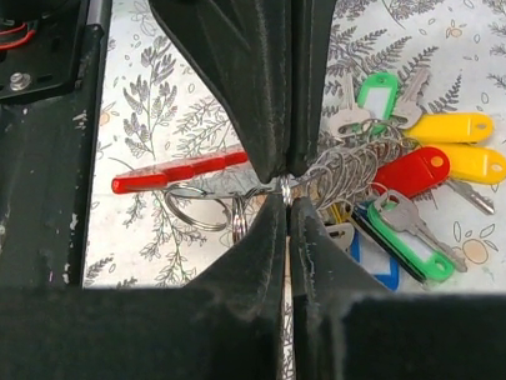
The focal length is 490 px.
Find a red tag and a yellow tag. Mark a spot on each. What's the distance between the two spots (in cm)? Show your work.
Red tag: at (416, 173), depth ≈ 24.5 cm
Yellow tag: at (435, 126), depth ≈ 27.4 cm
Offset in the image plane ≈ 3.0 cm
Depth offset = 27.4 - 24.5 = 2.9 cm
Total distance = √(offset in the image plane² + depth offset²) = √(3.0² + 2.9²) = 4.2 cm
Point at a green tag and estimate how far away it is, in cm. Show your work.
Location: (435, 266)
Opposite edges: (369, 220), (449, 277)
Apparent span = √((449 - 369)² + (277 - 220)²) = 98 px
True span ≈ 4.4 cm
Distance from the camera = focal length × true span / apparent span = 490 × 4.4 / 98 = 22.0 cm
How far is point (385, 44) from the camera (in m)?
0.324
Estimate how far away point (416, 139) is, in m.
0.266
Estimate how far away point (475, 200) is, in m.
0.249
